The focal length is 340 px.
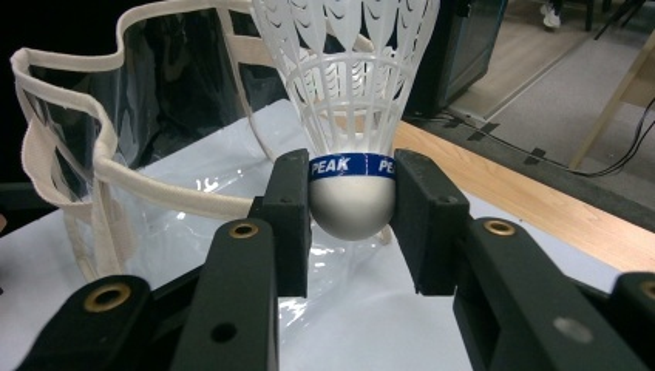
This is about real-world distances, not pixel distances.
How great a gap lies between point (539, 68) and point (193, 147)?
7.921ft

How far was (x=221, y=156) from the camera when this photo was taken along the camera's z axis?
0.47 meters

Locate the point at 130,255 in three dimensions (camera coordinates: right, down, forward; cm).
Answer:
(-9.8, 3.5, 16.6)

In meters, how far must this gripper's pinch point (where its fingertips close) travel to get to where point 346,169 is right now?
0.02

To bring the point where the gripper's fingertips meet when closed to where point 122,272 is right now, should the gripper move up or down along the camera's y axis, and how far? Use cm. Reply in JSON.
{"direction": "down", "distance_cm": 3.6}

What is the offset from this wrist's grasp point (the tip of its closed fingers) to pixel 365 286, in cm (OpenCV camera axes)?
(2.7, 8.9, 20.5)

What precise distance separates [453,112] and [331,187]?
191.4cm

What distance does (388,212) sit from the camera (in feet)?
0.33

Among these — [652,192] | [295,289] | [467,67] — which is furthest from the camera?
[467,67]

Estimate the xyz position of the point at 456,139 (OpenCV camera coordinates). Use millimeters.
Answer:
(639, -224, 1656)

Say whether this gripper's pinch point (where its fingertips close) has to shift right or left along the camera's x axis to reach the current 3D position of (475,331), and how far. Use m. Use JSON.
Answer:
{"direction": "right", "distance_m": 0.022}

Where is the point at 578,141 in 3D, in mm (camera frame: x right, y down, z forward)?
(1224, -213, 1620)

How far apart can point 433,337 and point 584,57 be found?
2784 millimetres

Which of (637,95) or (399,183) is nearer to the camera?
(399,183)

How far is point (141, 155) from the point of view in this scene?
14.00 inches

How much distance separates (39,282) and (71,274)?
0.093 ft

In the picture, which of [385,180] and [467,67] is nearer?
[385,180]

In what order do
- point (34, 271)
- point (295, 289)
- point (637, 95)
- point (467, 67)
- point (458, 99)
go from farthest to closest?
point (458, 99)
point (467, 67)
point (637, 95)
point (34, 271)
point (295, 289)

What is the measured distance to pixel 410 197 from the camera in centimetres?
9.0

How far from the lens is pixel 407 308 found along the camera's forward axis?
0.30 meters

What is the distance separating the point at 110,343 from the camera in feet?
0.16

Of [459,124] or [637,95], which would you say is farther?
[459,124]

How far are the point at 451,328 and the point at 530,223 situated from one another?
0.18 metres

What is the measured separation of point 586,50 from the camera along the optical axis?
2.35 metres

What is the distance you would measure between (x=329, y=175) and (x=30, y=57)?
26.2 centimetres

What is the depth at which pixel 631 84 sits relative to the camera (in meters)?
1.15

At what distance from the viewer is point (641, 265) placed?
0.35m
